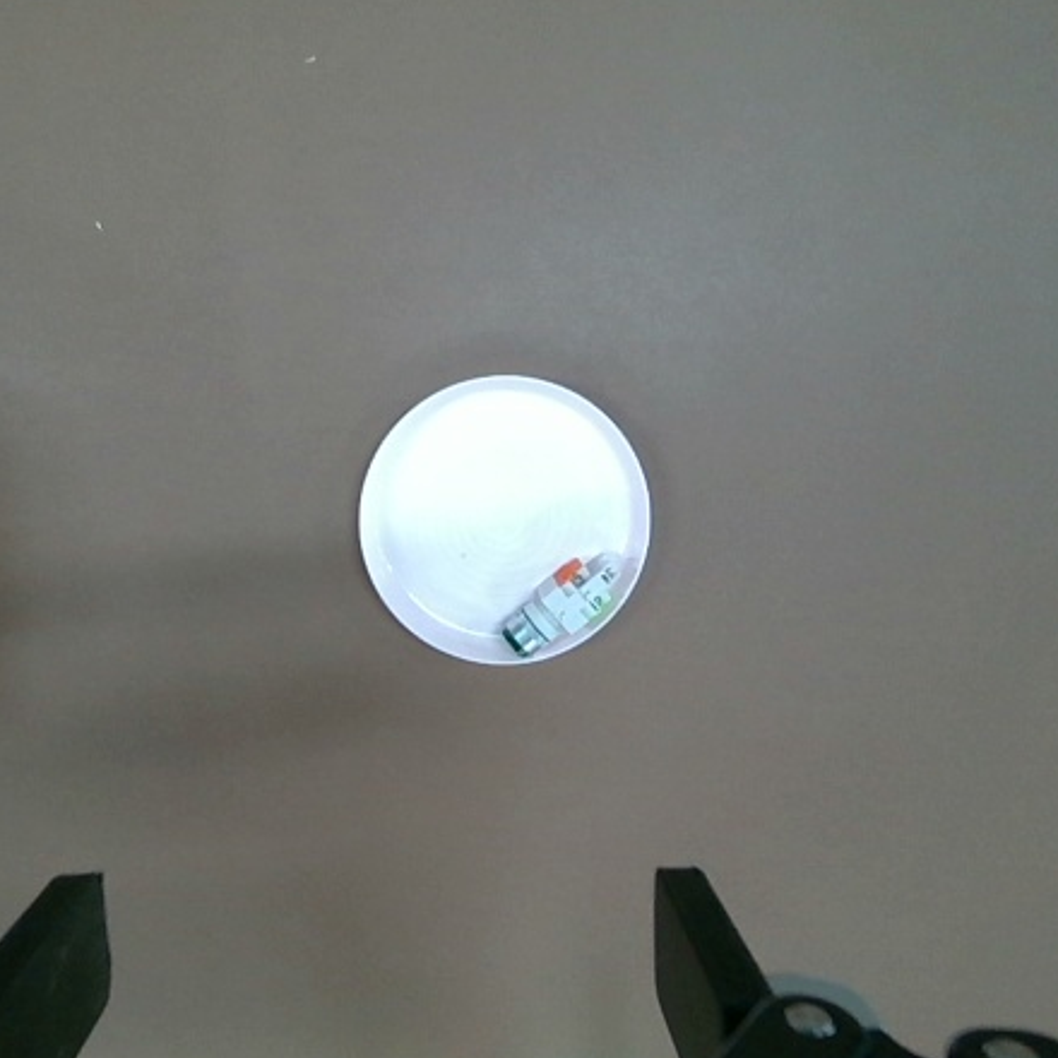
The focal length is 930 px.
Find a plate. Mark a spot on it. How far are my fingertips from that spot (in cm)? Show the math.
Where the fingertips would meet: at (381, 888), depth ≈ 16.4 cm
Plate: at (503, 479), depth ≈ 59.8 cm
Forward = object depth − fingertip depth = 59.8 − 16.4 = 43.4 cm
Right of the fingertips ≈ 5.0 cm
Down from the fingertips ≈ -10.5 cm
Distance = √(forward² + right² + down²) = √(43.4² + 5.0² + (-10.5)²) = 44.9 cm
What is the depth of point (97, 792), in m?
0.642
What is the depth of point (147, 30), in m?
0.564
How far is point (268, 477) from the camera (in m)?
0.605
